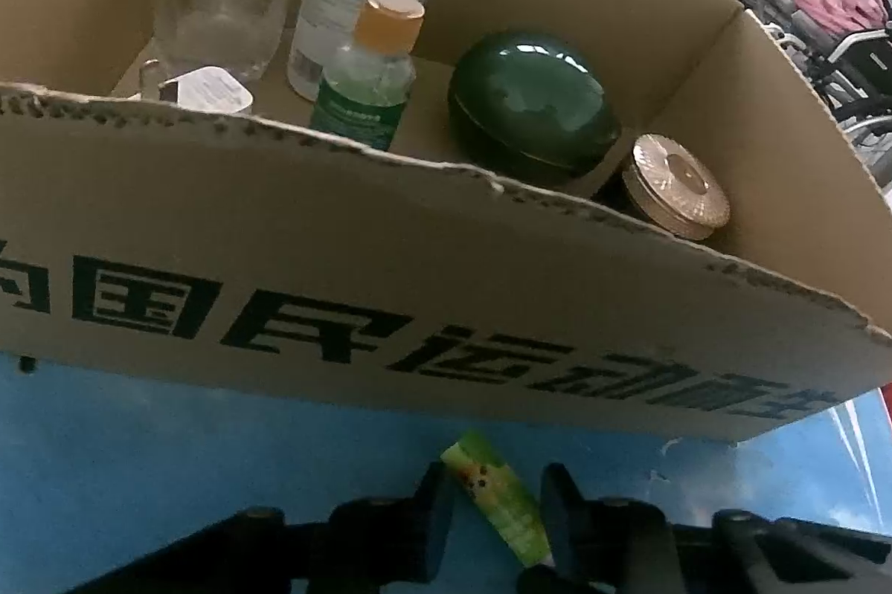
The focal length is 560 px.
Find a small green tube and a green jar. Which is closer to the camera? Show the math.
Small green tube: pixel (491, 494), depth ~ 17.0 cm
Green jar: pixel (529, 99), depth ~ 22.3 cm
Depths: 17.0 < 22.3
Answer: small green tube
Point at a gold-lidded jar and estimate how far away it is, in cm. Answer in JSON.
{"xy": [674, 188], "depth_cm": 23.9}
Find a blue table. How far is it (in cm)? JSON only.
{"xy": [118, 472], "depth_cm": 13.4}
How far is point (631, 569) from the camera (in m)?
0.08
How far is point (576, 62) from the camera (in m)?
0.23
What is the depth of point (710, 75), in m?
0.28
